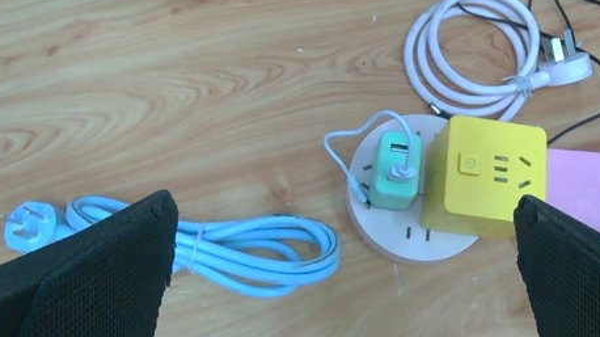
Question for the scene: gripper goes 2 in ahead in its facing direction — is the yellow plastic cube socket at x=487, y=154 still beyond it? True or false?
true
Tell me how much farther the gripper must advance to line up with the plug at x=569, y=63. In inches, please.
Roughly 8.7 in ahead of the tips.
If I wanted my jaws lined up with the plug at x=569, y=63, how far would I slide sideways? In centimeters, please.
Best guess: 15.7 cm to the right.
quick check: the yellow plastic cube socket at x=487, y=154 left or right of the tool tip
Pretty sure it's right.
